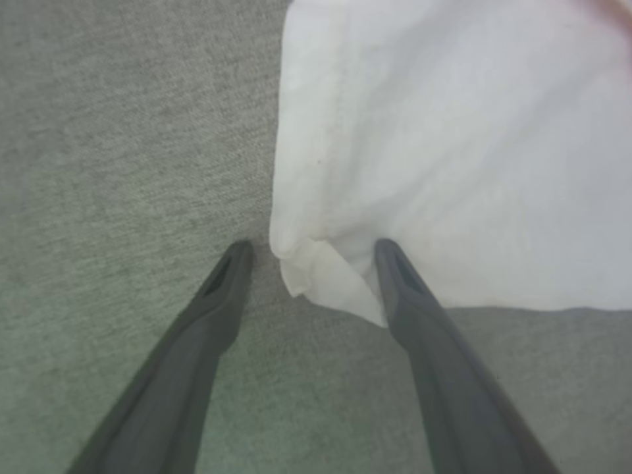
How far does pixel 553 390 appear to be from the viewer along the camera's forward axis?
101mm

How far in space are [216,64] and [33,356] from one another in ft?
0.340

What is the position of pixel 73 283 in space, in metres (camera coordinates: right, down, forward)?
(-0.072, 0.014, 0.096)

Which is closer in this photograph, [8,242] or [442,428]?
[442,428]

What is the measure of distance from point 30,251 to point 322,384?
96 millimetres

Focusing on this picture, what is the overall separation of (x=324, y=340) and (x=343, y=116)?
0.066 m

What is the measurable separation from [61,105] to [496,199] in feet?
0.445

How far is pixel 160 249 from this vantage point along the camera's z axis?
9.5 cm

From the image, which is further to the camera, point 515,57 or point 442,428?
point 515,57

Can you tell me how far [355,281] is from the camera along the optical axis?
0.097 meters

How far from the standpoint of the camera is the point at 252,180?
0.094 m

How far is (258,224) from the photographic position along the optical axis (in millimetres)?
95

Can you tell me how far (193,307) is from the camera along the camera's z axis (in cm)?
7.8

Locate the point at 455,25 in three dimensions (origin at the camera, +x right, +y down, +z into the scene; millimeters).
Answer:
(42, -64, 93)

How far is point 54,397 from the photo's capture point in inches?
3.87

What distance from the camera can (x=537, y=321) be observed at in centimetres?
10.0

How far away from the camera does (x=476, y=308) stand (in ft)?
0.334

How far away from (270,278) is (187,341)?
0.031 meters

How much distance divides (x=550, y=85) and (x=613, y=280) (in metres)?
0.066

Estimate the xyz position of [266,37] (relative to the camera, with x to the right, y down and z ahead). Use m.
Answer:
(-0.015, -0.059, 0.092)
